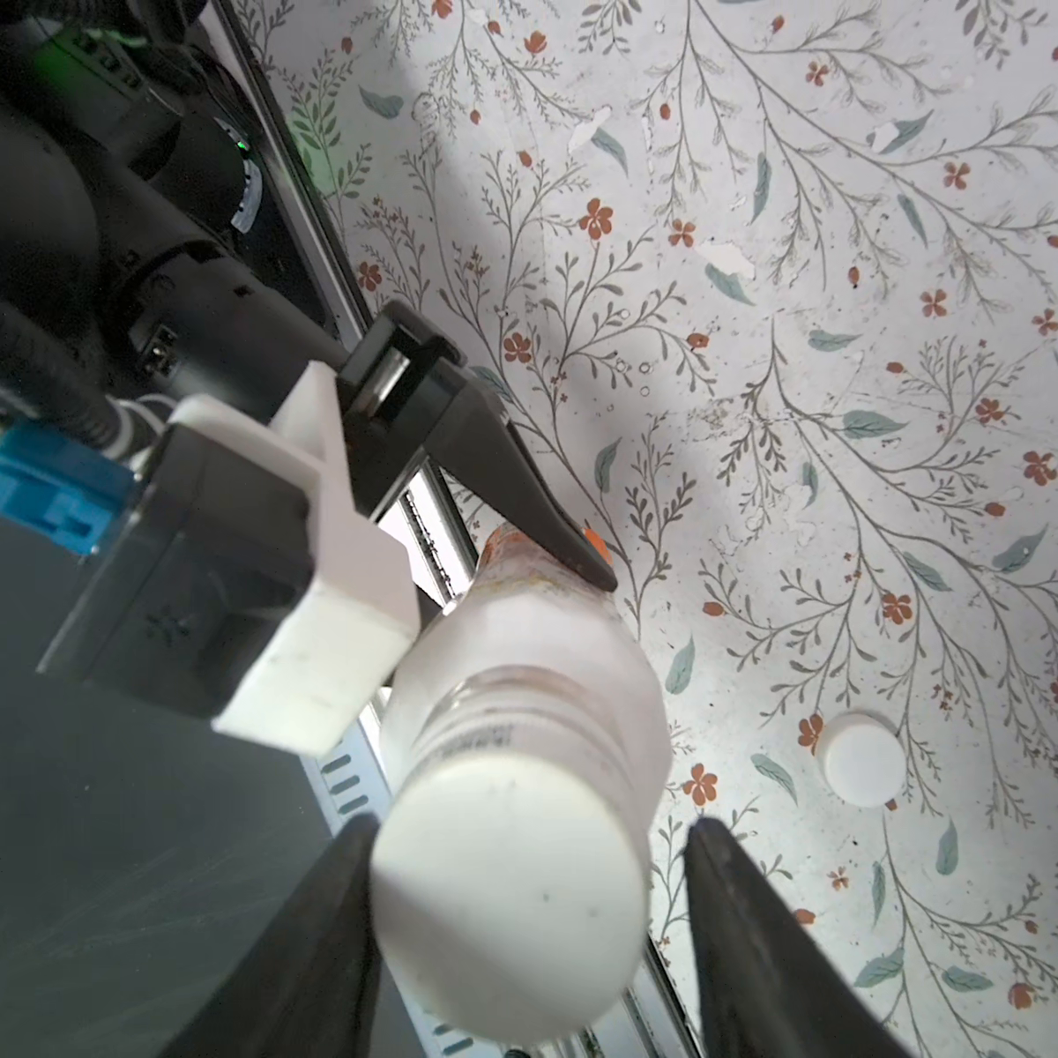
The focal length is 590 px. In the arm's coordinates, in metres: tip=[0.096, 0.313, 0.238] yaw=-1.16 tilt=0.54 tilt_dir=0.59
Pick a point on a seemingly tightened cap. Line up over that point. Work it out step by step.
Seemingly tightened cap: at (510, 892)
Where the gripper would land: (539, 856)
Error right in the picture ≈ -0.002 m
Error up in the picture ≈ 0.002 m
Picture right, in the arm's axes = (cos(yaw), sin(yaw)) = (cos(-1.16), sin(-1.16)) = (0.399, -0.917)
Picture up, in the arm's axes = (-sin(yaw), cos(yaw)) = (0.917, 0.399)
Move = error right * picture right + error up * picture up = -0.002 * (0.399, -0.917) + 0.002 * (0.917, 0.399) = (0.001, 0.003) m
New position = tip + move = (0.096, 0.313) + (0.001, 0.003) = (0.097, 0.316) m
Distance to move = sqrt(0.001^2 + 0.003^2) = 0.003 m
Already lined up (within 0.02 m)? 0.003 < 0.02, so yes
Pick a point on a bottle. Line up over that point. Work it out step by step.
Bottle: at (523, 685)
Where the gripper would land: (539, 856)
Error right in the picture ≈ -0.004 m
Error up in the picture ≈ 0.024 m
Picture right, in the arm's axes = (cos(yaw), sin(yaw)) = (cos(-1.16), sin(-1.16)) = (0.399, -0.917)
Picture up, in the arm's axes = (-sin(yaw), cos(yaw)) = (0.917, 0.399)
Move = error right * picture right + error up * picture up = -0.004 * (0.399, -0.917) + 0.024 * (0.917, 0.399) = (0.020, 0.013) m
New position = tip + move = (0.096, 0.313) + (0.020, 0.013) = (0.116, 0.326) m
Distance to move = sqrt(0.020^2 + 0.013^2) = 0.024 m
Already lined up (within 0.02 m)? 0.024 >= 0.02, so no
